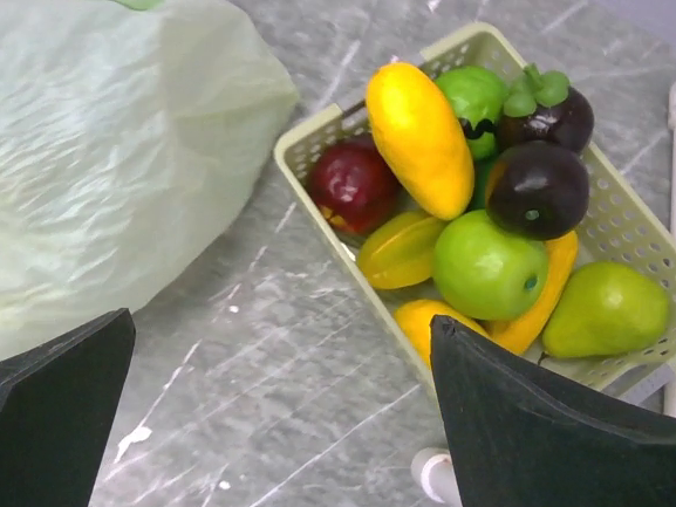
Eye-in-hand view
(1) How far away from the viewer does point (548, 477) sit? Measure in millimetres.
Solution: around 80 mm
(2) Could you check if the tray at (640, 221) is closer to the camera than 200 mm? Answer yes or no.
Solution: no
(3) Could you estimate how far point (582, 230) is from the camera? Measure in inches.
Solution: around 17.8 in
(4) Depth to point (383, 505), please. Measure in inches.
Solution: around 16.0 in
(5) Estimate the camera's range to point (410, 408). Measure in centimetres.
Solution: around 42.6 cm
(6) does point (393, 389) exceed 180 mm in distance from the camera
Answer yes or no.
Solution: yes
